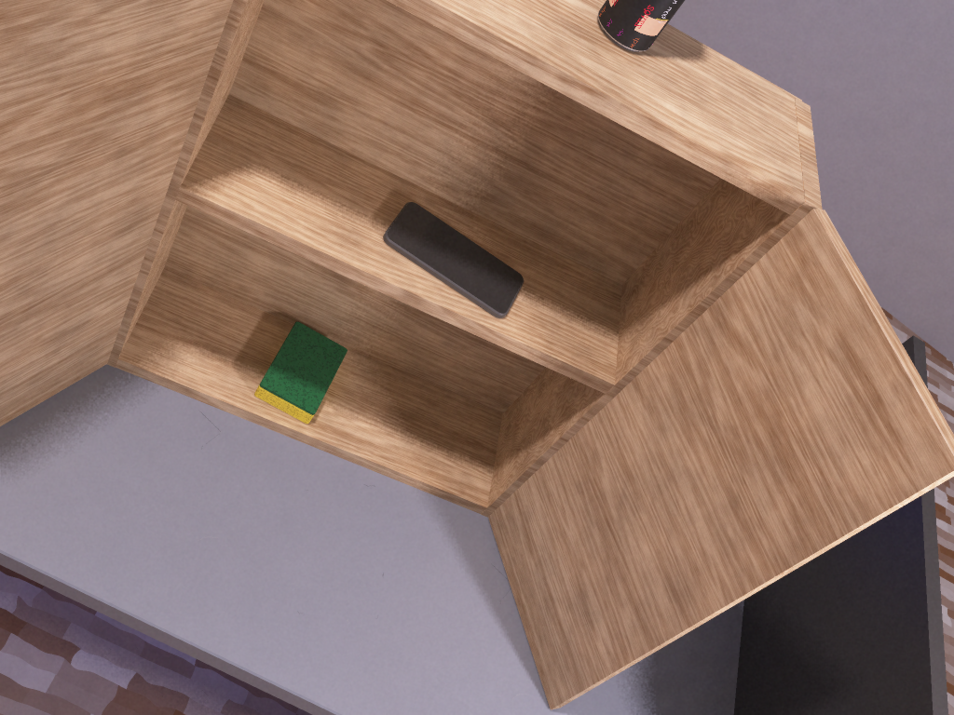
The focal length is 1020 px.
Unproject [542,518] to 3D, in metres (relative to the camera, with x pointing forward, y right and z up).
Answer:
(1.189, 0.076, -0.187)

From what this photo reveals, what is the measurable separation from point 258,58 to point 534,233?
34.1 cm

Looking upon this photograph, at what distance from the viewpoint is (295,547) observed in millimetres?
1148

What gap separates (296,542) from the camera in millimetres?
1152

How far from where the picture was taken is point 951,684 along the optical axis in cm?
280.6

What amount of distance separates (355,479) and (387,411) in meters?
0.10

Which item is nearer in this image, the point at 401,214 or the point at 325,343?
the point at 401,214

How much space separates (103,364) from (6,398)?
5.64 inches

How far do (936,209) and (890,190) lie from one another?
0.537 feet

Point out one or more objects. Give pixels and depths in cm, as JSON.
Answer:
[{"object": "sponge", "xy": [301, 372], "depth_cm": 122.7}]

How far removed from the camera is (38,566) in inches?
39.78

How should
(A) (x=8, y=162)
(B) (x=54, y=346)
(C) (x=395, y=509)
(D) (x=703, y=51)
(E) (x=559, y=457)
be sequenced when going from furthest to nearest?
(C) (x=395, y=509), (E) (x=559, y=457), (B) (x=54, y=346), (D) (x=703, y=51), (A) (x=8, y=162)

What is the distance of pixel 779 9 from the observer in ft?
10.73

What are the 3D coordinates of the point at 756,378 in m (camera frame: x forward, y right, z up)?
(0.911, 0.249, -0.019)

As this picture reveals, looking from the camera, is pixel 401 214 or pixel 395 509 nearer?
pixel 401 214

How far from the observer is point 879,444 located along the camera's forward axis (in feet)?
2.64

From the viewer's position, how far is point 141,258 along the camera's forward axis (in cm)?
101.9

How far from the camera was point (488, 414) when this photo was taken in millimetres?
1363
